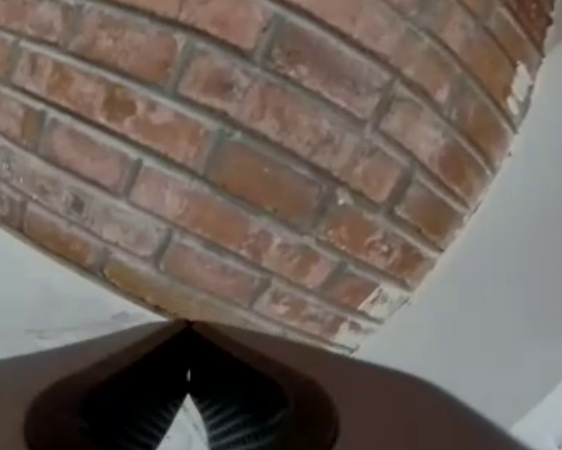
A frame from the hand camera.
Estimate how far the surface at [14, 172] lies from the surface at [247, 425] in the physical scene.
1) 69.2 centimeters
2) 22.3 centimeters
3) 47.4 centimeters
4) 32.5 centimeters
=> 4
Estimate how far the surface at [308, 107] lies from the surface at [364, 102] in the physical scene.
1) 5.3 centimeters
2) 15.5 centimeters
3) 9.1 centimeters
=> 1
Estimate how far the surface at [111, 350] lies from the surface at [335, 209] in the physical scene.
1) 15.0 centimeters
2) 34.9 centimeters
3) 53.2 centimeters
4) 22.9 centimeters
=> 4
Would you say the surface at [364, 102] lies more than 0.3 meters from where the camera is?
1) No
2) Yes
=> 1
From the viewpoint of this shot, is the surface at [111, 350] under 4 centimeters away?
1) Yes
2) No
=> 2
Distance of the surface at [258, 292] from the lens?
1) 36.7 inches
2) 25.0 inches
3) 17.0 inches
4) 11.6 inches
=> 4
